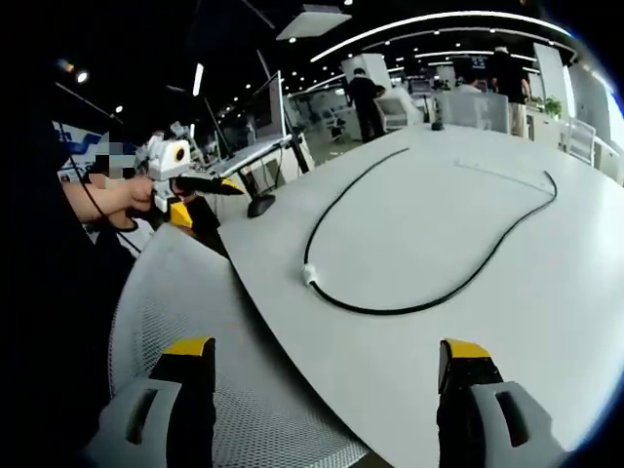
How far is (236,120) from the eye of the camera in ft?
14.165

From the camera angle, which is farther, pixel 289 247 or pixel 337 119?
pixel 337 119

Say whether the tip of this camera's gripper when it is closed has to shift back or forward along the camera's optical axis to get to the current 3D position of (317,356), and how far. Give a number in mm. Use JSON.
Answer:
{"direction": "forward", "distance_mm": 75}

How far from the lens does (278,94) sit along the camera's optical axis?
1.758 feet

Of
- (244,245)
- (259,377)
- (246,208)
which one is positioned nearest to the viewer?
(259,377)

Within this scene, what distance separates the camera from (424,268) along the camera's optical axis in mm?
245

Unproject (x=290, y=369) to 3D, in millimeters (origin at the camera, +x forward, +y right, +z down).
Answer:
(199, -34, 142)

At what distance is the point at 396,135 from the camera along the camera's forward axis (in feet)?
2.742

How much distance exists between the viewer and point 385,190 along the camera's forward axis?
17.30 inches

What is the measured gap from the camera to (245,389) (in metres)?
0.152

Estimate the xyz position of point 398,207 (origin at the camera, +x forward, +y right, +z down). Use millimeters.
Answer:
(373, 149, -68)

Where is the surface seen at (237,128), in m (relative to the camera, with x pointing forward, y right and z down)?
(4.403, -2.113, -2.922)

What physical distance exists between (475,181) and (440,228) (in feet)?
0.688

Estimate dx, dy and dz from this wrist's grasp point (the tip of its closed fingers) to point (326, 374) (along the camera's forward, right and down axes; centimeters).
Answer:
(5.5, 0.2, 7.4)

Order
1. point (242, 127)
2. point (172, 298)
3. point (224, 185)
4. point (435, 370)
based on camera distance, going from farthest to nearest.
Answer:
point (242, 127), point (224, 185), point (172, 298), point (435, 370)

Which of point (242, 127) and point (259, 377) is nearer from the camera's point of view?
point (259, 377)

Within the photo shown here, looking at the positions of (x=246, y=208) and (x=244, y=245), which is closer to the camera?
(x=244, y=245)

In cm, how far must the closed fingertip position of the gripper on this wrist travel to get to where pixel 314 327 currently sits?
11.5

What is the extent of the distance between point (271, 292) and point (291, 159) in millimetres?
1894

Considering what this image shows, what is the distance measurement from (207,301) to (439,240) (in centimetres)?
36.0

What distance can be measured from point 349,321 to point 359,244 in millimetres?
138

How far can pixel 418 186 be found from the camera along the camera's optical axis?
40.9 cm

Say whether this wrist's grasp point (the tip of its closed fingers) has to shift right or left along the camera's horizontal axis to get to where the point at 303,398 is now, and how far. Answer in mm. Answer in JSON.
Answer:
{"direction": "left", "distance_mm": 20}

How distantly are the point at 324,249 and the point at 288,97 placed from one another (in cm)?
565.5

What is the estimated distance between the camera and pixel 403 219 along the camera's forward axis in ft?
1.111

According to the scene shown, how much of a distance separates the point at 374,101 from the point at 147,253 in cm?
339.7

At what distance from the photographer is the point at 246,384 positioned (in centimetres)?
16.1
